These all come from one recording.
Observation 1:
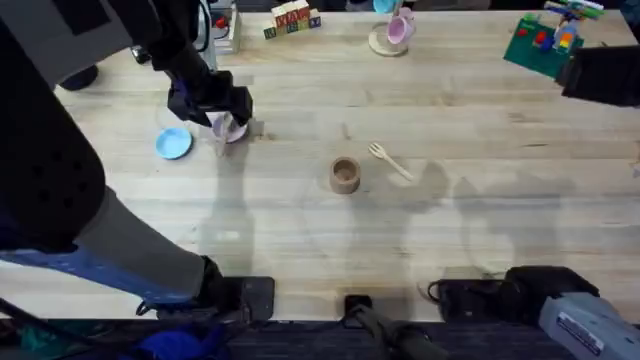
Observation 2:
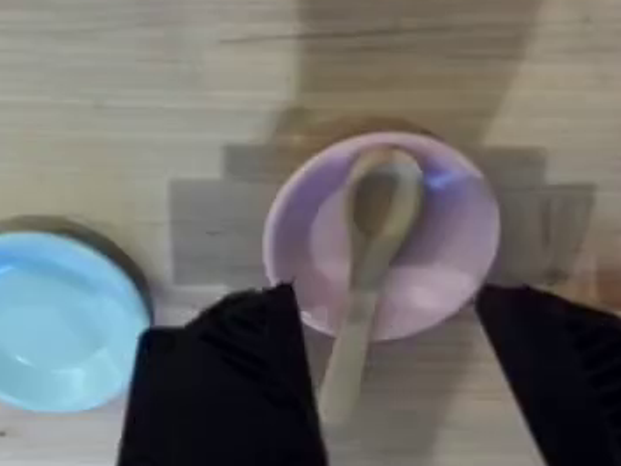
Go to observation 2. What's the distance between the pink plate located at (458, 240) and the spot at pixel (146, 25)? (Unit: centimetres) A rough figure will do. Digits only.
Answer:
12
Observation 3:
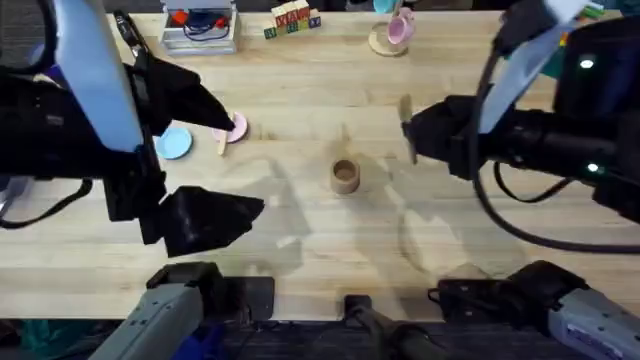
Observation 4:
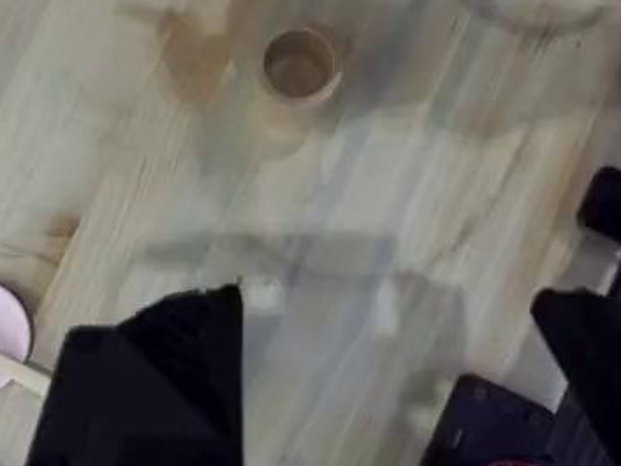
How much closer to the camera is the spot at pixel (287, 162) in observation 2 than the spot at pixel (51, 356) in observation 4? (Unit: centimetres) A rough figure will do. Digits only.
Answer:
21
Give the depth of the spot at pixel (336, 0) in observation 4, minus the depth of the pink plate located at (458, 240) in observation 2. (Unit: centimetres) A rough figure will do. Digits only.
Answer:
25
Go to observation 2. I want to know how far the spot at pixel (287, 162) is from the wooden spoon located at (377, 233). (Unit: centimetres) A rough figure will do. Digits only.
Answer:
4
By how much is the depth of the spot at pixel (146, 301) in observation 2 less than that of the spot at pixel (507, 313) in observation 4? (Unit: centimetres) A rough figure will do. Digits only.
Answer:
23
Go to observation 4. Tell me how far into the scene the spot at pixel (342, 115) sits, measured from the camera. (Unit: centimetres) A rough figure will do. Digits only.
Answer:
47
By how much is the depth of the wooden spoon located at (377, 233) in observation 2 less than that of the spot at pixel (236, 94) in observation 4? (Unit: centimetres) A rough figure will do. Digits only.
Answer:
25
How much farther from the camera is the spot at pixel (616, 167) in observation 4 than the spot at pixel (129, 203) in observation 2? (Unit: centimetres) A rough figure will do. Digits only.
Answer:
27
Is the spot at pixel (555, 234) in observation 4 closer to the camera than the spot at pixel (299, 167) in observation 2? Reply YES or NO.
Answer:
NO
